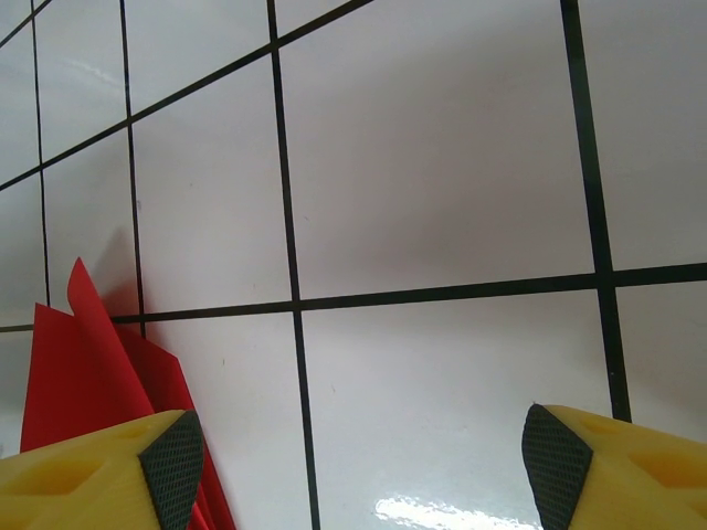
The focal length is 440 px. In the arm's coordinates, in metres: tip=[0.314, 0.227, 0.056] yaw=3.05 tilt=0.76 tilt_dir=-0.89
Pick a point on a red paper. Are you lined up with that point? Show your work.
Red paper: pixel (99, 378)
Going straight down, the gripper lands at: (445, 389)
Offset right in the image ≈ -0.185 m
Offset up in the image ≈ -0.012 m, after correcting for the viewing angle (in raw pixels, the point is above the landing spot)
Image right, in the arm's axes = (cos(yaw), sin(yaw)) = (cos(3.05), sin(3.05)) = (-0.996, 0.091)
Image up, in the arm's axes = (-sin(yaw), cos(yaw)) = (-0.091, -0.996)
Move = offset right · image right + offset up · image up = -0.185 · (-0.996, 0.091) + (-0.012) · (-0.091, -0.996) = (0.185, -0.005) m
New position = tip + move = (0.314, 0.227) + (0.185, -0.005) = (0.499, 0.222) m
Distance to move = √(0.185² + (-0.005)²) = 0.185 m
Lined up (within 0.02 m)? 0.185 ≥ 0.02, so no
